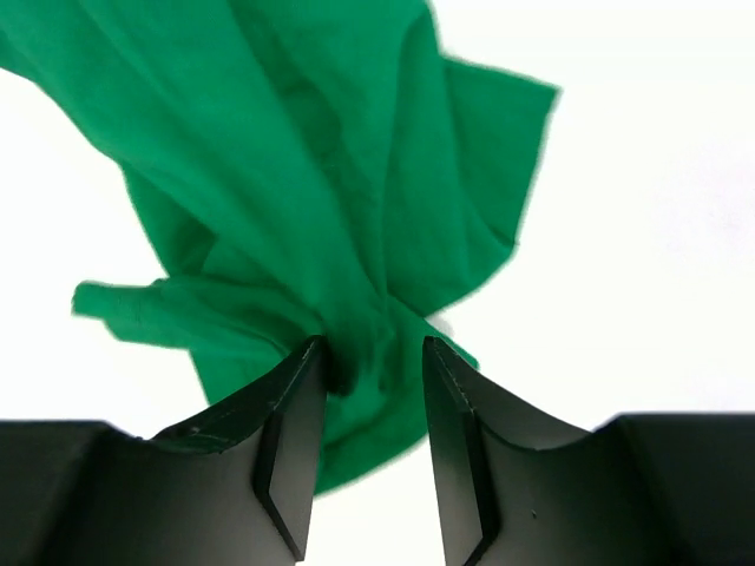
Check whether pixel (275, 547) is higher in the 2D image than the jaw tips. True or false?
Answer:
False
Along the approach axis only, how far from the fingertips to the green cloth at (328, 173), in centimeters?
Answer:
5 cm
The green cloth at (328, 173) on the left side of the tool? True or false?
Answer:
True
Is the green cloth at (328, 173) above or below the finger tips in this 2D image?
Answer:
Above
